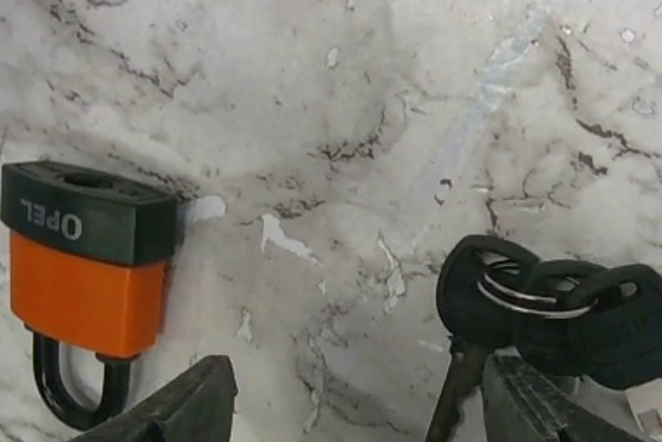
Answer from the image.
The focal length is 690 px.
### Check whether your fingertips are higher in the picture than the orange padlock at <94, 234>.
No

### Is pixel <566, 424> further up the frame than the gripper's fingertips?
No

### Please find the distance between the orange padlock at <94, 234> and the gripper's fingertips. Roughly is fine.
7 cm

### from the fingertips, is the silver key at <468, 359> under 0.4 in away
No

